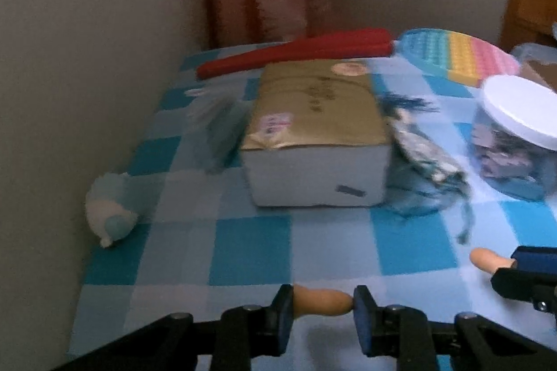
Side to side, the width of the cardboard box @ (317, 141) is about 3.5 inches.
